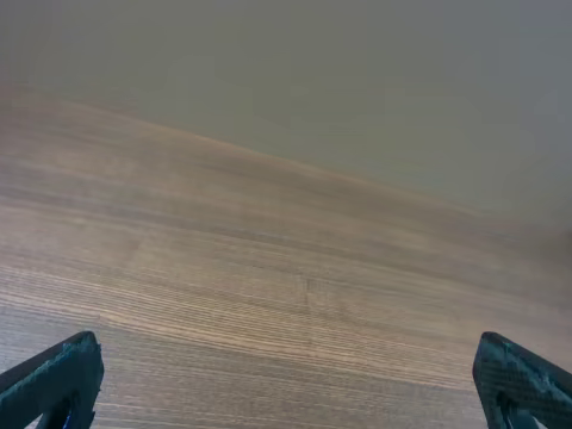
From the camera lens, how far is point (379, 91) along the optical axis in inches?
22.22

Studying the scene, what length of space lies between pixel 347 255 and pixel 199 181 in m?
0.202

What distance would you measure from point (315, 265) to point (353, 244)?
77 millimetres

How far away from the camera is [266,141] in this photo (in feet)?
1.990

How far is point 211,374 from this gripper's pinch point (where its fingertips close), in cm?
19.6

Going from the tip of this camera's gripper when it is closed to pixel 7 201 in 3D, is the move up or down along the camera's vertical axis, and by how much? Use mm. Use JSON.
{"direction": "up", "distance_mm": 45}

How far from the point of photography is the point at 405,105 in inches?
22.68

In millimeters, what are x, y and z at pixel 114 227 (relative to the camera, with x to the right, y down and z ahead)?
(-161, 12, 367)

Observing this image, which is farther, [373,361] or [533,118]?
[533,118]

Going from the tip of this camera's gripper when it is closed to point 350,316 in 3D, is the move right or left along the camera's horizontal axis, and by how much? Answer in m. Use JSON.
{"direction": "right", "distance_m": 0.060}

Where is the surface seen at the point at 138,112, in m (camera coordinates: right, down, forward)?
(-0.220, -0.153, 0.580)

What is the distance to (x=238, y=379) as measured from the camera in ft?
0.890

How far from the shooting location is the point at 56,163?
42.6 centimetres

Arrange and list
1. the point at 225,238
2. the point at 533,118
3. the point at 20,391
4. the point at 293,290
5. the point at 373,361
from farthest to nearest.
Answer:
the point at 533,118, the point at 225,238, the point at 293,290, the point at 373,361, the point at 20,391

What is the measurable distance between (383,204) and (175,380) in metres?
0.411

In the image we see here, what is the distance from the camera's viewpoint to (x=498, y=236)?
24.02 inches

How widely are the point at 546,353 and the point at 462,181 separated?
12.80 inches

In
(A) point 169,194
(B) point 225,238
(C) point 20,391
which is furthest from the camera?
(A) point 169,194

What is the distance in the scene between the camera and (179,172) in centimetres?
48.8

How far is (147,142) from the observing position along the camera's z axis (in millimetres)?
527

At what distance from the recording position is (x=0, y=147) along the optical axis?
420 millimetres

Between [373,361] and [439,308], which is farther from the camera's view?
[439,308]

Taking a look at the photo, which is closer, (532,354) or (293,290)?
(532,354)

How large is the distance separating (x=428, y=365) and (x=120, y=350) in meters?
0.250

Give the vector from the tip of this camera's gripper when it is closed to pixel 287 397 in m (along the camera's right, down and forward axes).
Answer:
(0.001, 0.095, 0.175)

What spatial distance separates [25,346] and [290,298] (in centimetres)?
20.1

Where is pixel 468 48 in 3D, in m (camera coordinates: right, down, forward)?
(0.255, -0.232, 0.531)
